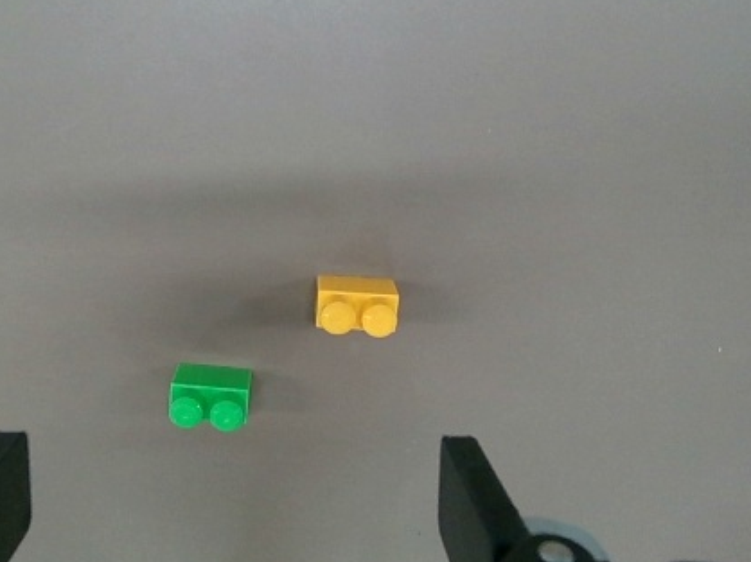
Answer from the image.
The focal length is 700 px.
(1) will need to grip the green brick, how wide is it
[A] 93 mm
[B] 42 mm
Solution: B
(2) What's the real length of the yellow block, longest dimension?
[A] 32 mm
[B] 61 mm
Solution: B
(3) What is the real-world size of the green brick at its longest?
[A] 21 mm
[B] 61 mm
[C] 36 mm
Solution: B
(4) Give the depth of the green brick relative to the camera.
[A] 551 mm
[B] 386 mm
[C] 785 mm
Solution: A
